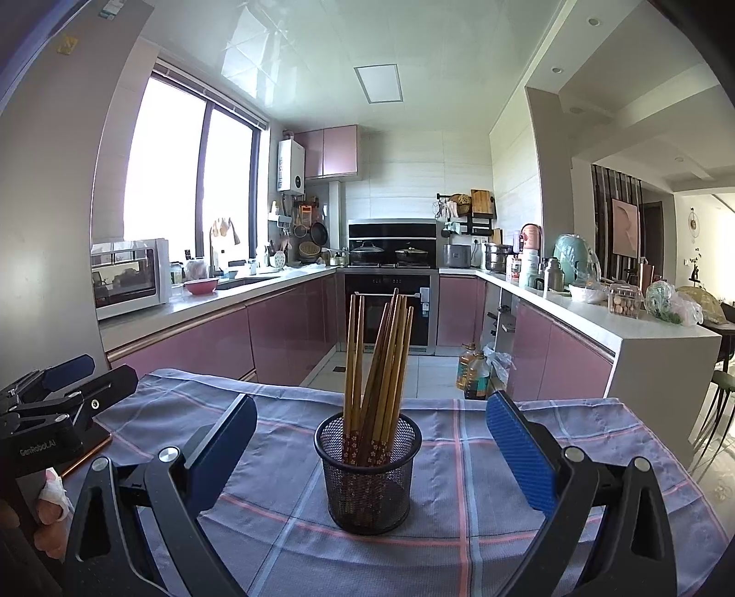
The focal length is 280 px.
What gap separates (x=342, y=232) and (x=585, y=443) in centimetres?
295.5

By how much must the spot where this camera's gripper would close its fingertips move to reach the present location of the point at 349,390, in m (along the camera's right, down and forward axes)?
(-0.019, 0.032, 0.132)

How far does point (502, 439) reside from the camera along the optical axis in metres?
0.09

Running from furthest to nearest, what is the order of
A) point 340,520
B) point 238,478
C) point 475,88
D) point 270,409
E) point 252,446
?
point 475,88 > point 270,409 > point 252,446 > point 238,478 > point 340,520

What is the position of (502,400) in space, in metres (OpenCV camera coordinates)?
(0.053, 0.032, 0.099)

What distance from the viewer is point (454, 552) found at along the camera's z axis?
17.5 centimetres

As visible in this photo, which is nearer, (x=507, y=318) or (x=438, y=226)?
(x=507, y=318)

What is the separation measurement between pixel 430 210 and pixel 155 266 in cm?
262.5

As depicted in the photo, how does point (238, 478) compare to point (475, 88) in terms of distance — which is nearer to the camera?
point (238, 478)

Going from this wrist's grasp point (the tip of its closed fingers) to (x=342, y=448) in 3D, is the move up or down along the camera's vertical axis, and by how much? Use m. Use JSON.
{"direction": "down", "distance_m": 0.083}

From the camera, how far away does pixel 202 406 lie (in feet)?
1.32

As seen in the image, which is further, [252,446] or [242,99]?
[242,99]

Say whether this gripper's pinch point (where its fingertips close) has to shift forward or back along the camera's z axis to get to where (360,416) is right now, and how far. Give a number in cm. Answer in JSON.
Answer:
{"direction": "forward", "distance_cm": 12.5}

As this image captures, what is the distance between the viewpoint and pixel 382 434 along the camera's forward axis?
23.8 centimetres

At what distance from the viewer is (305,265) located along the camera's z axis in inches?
110.41

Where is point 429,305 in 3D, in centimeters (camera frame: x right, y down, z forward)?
(53.0, -11.1, 245.1)

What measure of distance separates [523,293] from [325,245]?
2.27 metres

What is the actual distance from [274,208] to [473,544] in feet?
8.57

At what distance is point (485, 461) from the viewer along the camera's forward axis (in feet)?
0.94

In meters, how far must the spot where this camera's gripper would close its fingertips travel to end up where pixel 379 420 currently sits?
0.13

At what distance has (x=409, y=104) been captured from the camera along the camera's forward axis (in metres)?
1.98

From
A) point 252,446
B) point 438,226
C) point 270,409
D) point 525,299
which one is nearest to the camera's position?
point 252,446

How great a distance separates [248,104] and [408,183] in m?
1.81

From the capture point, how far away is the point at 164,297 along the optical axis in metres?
0.86

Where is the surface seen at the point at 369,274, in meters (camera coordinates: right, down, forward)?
(0.004, -0.384, 2.486)

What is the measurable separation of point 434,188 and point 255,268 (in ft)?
6.47

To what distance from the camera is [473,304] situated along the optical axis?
2379 mm
